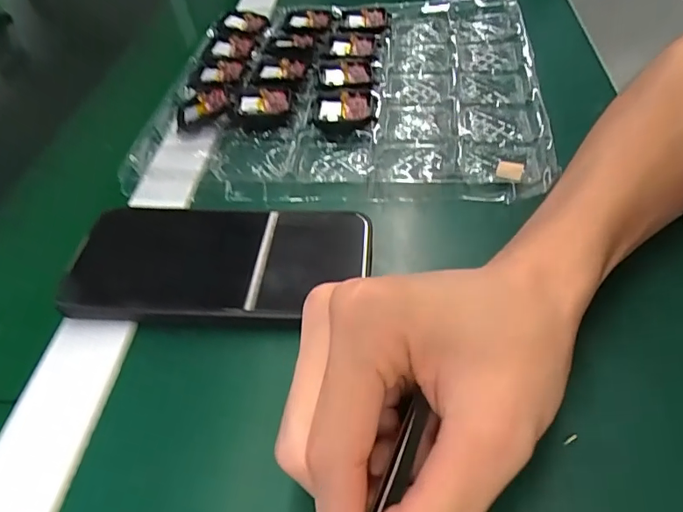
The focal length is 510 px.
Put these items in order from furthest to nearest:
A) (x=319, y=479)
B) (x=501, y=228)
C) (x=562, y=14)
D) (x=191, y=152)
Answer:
(x=562, y=14) → (x=191, y=152) → (x=501, y=228) → (x=319, y=479)

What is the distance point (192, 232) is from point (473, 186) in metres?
0.169

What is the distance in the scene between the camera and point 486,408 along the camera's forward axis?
0.159 metres

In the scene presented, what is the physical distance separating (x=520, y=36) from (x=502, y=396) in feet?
1.181

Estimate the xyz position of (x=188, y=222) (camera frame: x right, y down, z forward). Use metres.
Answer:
(-0.090, -0.020, 0.302)

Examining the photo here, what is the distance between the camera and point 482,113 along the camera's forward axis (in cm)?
37.3

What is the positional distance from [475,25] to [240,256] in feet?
1.074

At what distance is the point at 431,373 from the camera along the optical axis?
0.163 m

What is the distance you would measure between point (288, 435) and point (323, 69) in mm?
326

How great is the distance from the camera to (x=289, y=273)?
0.269m

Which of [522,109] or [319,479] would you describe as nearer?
[319,479]

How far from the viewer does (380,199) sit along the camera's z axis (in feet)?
1.046

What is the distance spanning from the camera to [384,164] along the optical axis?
33.8 centimetres

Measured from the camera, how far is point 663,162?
0.248m

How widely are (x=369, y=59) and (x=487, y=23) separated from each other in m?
0.124

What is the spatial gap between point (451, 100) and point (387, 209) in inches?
4.54

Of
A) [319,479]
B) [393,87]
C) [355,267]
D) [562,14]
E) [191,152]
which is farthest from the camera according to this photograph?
[562,14]

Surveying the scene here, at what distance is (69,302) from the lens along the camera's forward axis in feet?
0.858

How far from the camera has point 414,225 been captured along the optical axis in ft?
1.038

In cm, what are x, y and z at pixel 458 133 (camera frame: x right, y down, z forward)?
(8.0, -8.4, 35.2)

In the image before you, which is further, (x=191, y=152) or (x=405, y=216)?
(x=191, y=152)

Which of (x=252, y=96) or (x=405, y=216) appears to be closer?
(x=405, y=216)

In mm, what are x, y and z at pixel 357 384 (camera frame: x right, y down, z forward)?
(5, 40, 155)
